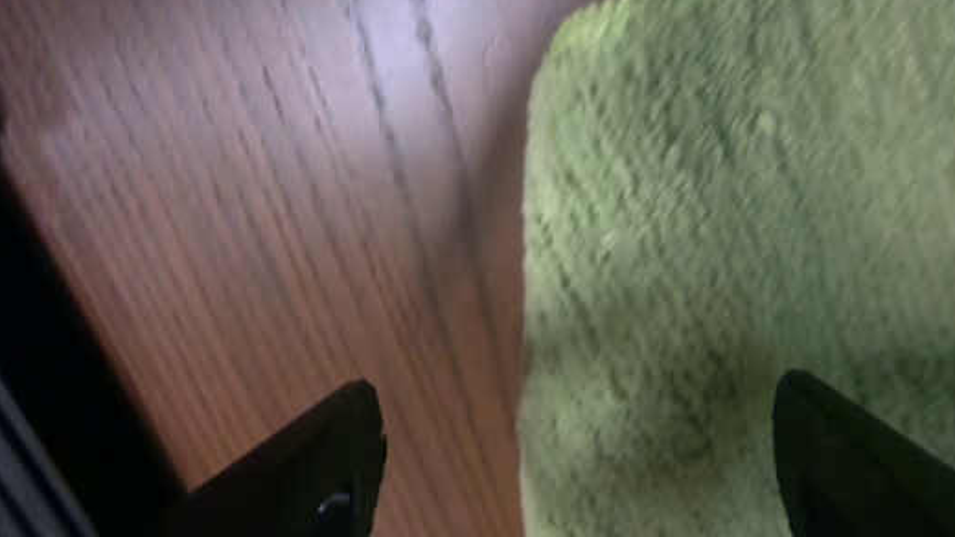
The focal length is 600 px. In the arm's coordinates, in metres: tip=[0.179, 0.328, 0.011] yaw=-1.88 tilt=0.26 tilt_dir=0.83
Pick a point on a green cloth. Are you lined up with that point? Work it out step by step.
Green cloth: at (841, 157)
Spot straight below the gripper: (594, 343)
Offset right in the picture: about 0.039 m
Offset up in the picture: about 0.041 m
Picture right, in the arm's axes = (cos(yaw), sin(yaw)) = (cos(-1.88), sin(-1.88)) = (-0.304, -0.953)
Picture up, in the arm's axes = (-sin(yaw), cos(yaw)) = (0.953, -0.304)
Move = offset right * picture right + offset up * picture up = 0.039 * (-0.304, -0.953) + 0.041 * (0.953, -0.304) = (0.027, -0.050) m
Goal = tip + move = (0.179, 0.328) + (0.027, -0.050) = (0.206, 0.278) m
Length of the move = sqrt(0.027^2 + (-0.050)^2) = 0.057 m
Lined up (within 0.02 m)? 0.057 >= 0.02, so no
